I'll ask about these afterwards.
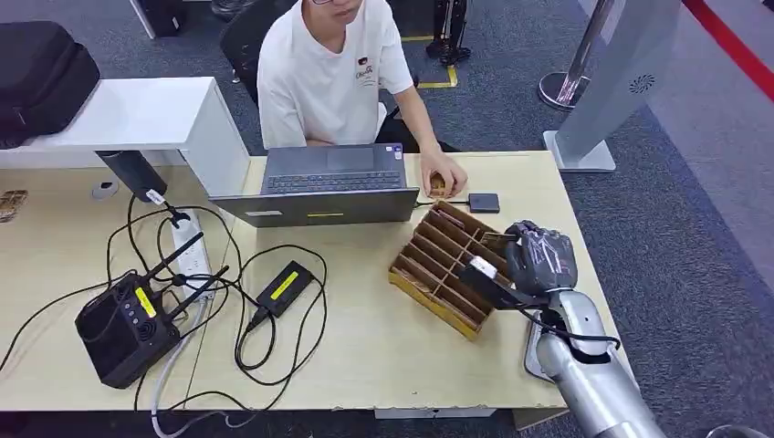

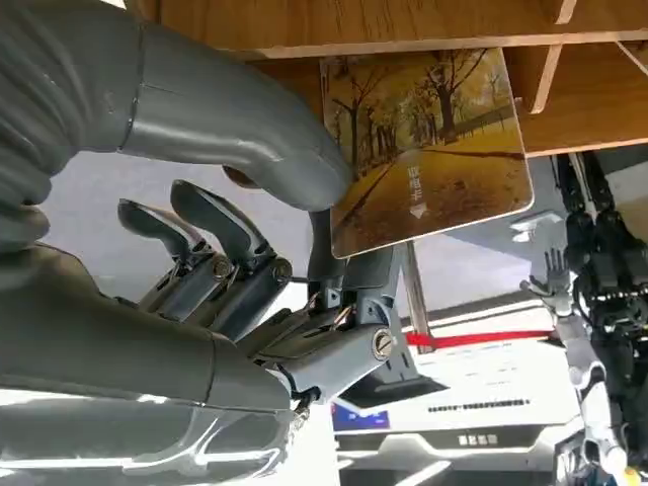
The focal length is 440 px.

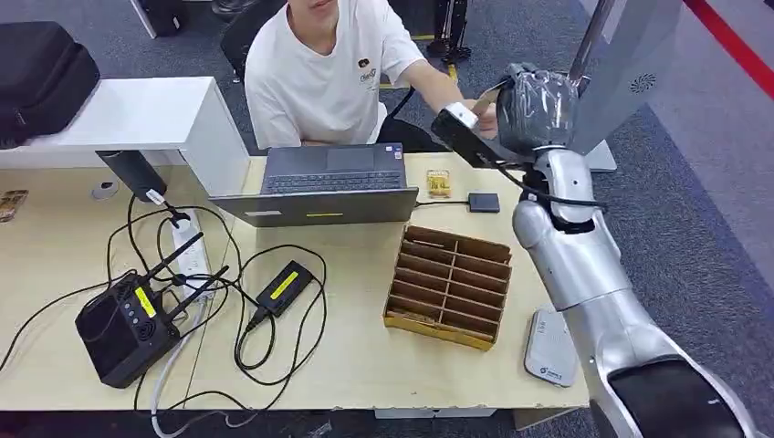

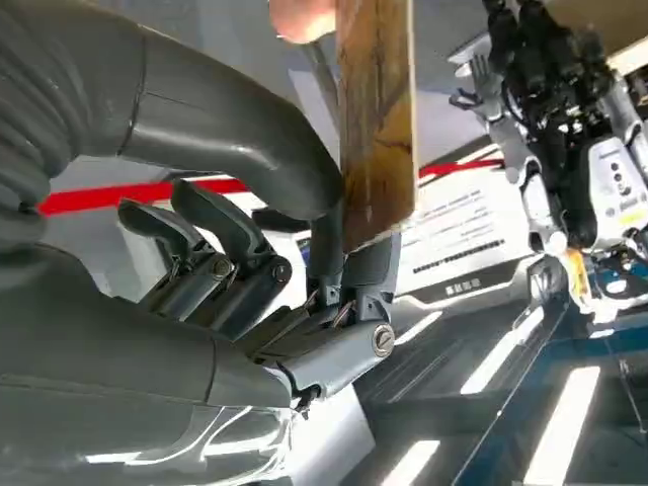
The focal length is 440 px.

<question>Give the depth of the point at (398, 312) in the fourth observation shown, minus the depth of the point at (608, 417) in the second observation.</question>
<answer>7.00 meters</answer>
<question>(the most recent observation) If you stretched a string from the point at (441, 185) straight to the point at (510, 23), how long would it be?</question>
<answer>5.87 meters</answer>
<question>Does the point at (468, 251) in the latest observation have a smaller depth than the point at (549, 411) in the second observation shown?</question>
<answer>no</answer>
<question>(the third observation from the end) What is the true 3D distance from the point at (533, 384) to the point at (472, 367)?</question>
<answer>0.99 meters</answer>
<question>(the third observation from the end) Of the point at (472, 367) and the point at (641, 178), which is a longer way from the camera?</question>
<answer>the point at (472, 367)</answer>
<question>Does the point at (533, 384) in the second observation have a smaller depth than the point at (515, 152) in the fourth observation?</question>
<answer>no</answer>
